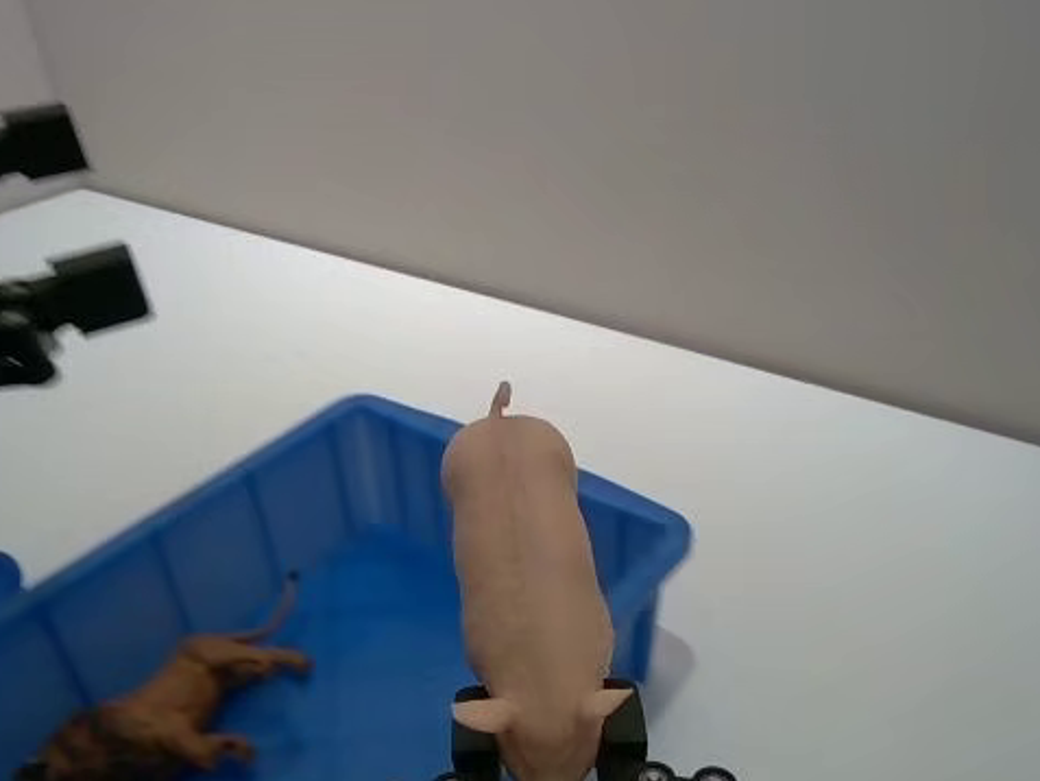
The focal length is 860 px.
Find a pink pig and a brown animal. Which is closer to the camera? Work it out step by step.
Pink pig: pixel (537, 625), depth ≈ 16.4 cm
Brown animal: pixel (136, 740), depth ≈ 29.4 cm
Compare the depths: 16.4 < 29.4
Closer: pink pig
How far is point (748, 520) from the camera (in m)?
0.431
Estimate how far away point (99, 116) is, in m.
0.829
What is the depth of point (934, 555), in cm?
40.7
